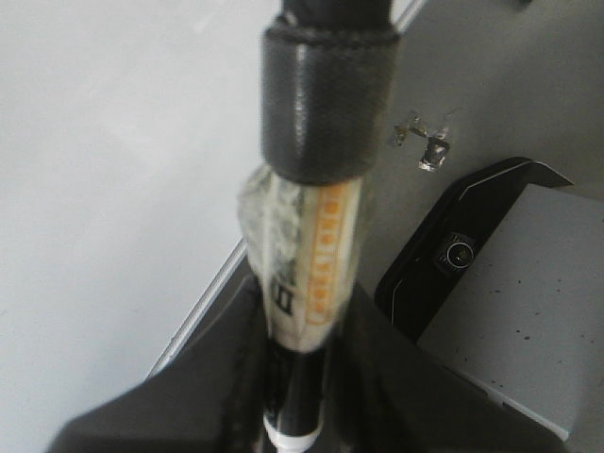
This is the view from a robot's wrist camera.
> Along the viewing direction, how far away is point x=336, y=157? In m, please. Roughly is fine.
0.07 metres.
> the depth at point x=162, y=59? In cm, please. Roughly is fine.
27 centimetres.
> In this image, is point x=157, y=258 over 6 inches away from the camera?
Yes.
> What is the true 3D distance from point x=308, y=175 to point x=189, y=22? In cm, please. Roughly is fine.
24 centimetres.
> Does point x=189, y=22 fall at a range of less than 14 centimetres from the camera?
No.
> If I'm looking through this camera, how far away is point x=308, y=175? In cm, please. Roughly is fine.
7 centimetres.
